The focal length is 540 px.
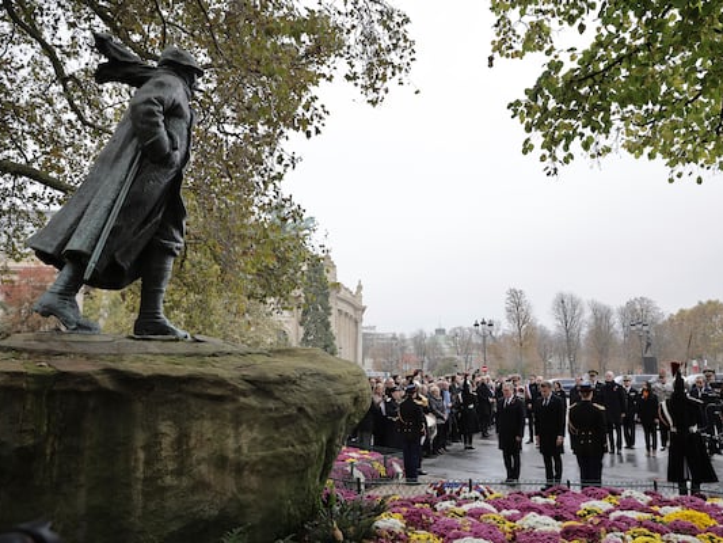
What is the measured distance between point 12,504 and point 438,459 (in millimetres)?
13761

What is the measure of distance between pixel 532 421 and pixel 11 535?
21.3 metres

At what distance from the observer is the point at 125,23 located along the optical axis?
10.6 meters

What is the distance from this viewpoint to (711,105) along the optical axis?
325 inches

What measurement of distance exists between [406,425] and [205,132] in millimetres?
7387

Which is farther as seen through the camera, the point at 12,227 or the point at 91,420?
the point at 12,227

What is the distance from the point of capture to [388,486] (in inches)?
344

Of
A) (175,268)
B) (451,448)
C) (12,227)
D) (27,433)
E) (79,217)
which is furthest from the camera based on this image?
(451,448)

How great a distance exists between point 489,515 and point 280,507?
125 inches

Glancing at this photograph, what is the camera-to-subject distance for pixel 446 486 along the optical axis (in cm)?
790

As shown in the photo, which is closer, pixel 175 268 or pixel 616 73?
pixel 616 73

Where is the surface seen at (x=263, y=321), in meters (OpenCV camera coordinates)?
(-6.61, 3.36, 36.94)

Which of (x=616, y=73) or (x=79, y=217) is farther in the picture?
(x=616, y=73)

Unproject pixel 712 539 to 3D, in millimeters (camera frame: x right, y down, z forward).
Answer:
(3418, 2607, 5180)

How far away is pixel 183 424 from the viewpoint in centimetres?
347

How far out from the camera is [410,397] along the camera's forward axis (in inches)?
472

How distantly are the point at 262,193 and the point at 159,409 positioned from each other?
8.47 metres

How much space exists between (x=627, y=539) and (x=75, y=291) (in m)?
5.33

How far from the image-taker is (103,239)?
3.96m

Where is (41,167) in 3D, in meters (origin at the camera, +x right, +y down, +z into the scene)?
(-7.55, -2.45, 12.99)

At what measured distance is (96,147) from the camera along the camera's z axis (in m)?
13.7

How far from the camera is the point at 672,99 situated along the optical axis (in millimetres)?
7673

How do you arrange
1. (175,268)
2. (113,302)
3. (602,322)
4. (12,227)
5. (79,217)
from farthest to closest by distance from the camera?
(602,322), (113,302), (12,227), (175,268), (79,217)
